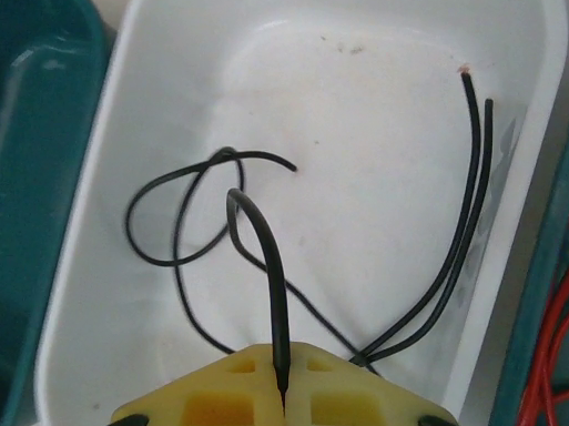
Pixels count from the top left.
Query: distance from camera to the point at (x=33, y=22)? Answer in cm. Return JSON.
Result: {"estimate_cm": 25.7}
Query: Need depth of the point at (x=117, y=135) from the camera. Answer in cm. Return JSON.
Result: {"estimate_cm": 18.7}
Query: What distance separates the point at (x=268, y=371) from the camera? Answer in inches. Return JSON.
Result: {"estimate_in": 3.1}
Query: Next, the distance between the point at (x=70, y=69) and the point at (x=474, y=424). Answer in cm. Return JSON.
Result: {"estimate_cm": 29.8}
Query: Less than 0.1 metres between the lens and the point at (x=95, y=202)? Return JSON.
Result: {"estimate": false}
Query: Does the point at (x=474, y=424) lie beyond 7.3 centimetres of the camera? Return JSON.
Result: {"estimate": true}
